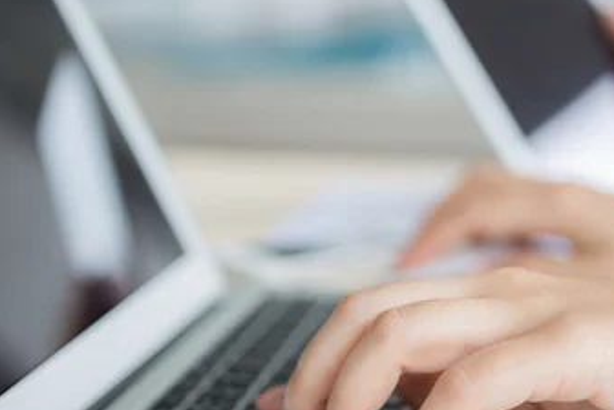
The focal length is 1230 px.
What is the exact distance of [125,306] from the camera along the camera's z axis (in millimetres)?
748

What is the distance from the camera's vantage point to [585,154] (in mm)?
1161

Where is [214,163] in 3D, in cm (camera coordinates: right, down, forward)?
(-11, -5, 147)

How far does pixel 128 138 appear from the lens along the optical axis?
2.89 ft

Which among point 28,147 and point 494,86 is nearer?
point 28,147

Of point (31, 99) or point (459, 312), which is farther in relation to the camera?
point (31, 99)

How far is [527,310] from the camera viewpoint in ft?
1.78

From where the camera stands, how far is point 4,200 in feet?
2.22

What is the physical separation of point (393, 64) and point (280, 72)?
239cm

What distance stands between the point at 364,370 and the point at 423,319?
0.11 feet

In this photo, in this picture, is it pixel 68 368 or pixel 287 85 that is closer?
pixel 68 368

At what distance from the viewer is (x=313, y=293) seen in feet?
2.88

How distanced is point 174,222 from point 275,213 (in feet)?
1.05

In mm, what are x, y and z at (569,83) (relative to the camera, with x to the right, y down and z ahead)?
(250, -116, 1167)

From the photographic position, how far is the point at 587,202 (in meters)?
0.85

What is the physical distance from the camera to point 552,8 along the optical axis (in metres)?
1.23

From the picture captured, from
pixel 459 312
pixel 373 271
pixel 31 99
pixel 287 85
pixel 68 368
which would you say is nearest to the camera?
pixel 459 312

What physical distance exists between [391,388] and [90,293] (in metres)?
0.26

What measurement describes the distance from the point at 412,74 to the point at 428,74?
2.8 inches

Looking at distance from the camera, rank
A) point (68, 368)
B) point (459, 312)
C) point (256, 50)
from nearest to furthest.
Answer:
point (459, 312) < point (68, 368) < point (256, 50)

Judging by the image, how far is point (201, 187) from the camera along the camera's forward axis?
1.32 m

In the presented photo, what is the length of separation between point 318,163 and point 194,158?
16 cm

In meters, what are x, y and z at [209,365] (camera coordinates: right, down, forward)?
(-0.06, 0.09, 0.72)
